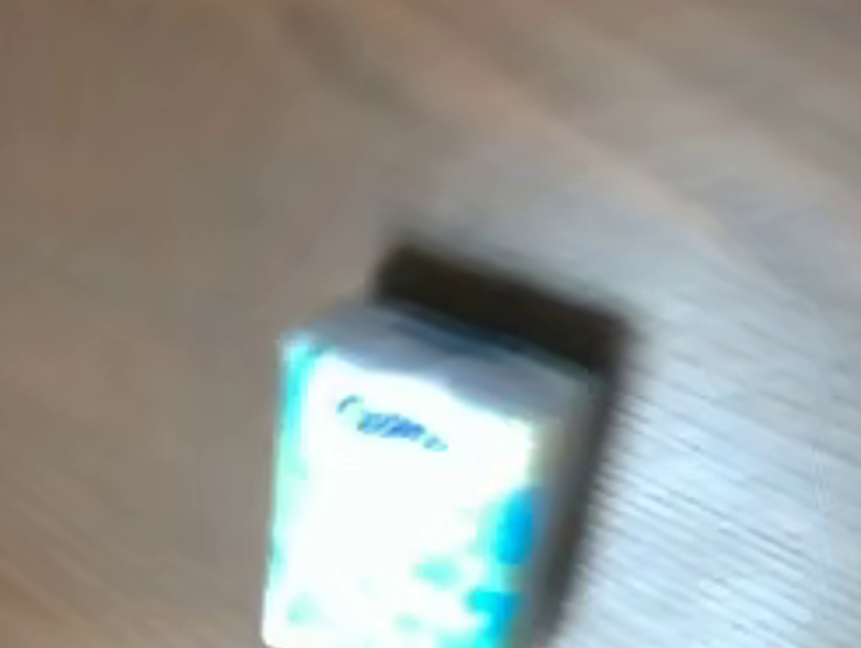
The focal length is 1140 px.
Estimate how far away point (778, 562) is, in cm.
21.2
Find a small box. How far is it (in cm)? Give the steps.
Pixel: (407, 527)
Opposite edges: (274, 466), (553, 557)
Size in pixels = √((553 − 274)² + (557 − 466)²) = 293 px
Actual size ≈ 5.5 cm
Depth = focal length × actual size ÷ size in pixels = 1140 × 5.5 ÷ 293 = 21.4 cm
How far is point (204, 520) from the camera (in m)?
0.273
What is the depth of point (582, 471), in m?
0.221
